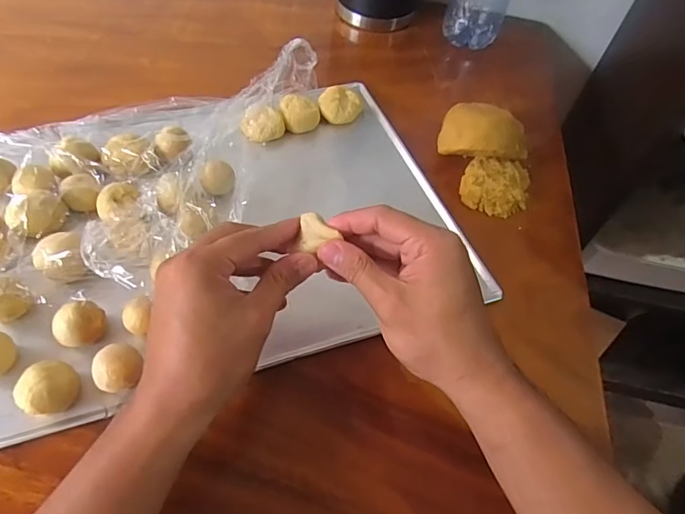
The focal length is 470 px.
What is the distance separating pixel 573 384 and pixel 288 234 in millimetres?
258

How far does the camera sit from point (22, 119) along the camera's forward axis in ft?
1.608

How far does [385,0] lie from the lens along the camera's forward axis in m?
0.679

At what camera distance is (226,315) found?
0.269 metres

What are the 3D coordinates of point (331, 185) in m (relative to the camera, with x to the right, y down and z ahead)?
(-0.013, -0.075, 0.490)

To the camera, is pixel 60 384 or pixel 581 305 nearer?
pixel 60 384

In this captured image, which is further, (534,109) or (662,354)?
(662,354)

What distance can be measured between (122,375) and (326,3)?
649 mm

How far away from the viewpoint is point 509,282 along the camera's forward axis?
439 mm

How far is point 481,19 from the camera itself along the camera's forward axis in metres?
0.703

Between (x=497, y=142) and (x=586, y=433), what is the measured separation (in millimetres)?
270

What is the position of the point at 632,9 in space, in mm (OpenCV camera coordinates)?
(424, -364, 721)

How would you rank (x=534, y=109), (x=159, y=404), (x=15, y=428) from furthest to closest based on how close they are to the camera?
(x=534, y=109)
(x=15, y=428)
(x=159, y=404)

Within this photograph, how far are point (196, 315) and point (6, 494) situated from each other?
18.0 cm

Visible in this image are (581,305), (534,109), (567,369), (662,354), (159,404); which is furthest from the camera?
(662,354)

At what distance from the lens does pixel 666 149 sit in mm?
621

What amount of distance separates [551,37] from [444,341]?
2.190 ft

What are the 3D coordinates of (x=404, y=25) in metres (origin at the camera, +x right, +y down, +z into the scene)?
(0.091, -0.346, 0.709)

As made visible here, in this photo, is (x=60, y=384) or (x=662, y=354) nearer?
(x=60, y=384)

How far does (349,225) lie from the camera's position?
32.1cm

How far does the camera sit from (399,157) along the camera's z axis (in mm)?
524

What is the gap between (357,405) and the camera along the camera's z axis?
35.6 cm

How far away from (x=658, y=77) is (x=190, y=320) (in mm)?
636
